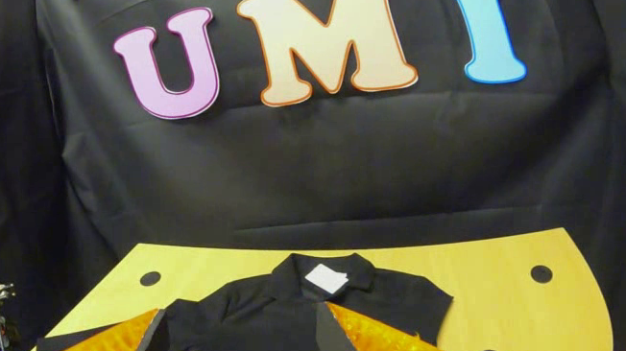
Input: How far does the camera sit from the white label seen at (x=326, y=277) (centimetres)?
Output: Roughly 57.0 cm.
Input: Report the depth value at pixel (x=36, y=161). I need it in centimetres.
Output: Roughly 68.3 cm.
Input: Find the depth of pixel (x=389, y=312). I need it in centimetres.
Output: Roughly 45.5 cm.
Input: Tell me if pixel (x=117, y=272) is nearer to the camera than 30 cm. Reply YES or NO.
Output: NO.
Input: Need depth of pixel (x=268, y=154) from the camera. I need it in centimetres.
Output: Roughly 77.0 cm.
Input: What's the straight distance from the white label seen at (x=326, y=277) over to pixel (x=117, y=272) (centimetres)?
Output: Roughly 50.6 cm.
